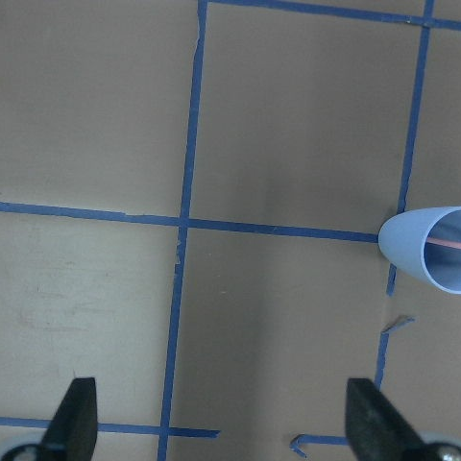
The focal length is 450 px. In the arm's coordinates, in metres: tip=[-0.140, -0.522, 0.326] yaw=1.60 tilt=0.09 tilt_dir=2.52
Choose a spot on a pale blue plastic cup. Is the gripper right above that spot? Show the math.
Pale blue plastic cup: at (457, 271)
Spot straight below the gripper: (181, 272)
Error right in the image: about 0.267 m
Error up in the image: about 0.003 m
Image right, in the arm's axes = (cos(yaw), sin(yaw)) = (cos(1.60), sin(1.60)) = (-0.029, 1.000)
Image up, in the arm's axes = (-sin(yaw), cos(yaw)) = (-1.000, -0.029)
Move = error right * image right + error up * image up = 0.267 * (-0.029, 1.000) + 0.003 * (-1.000, -0.029) = (-0.011, 0.267) m
New position = tip + move = (-0.140, -0.522) + (-0.011, 0.267) = (-0.151, -0.255) m
Distance to move = sqrt((-0.011)^2 + 0.267^2) = 0.267 m
Lined up (within 0.02 m)? 0.267 >= 0.02, so no
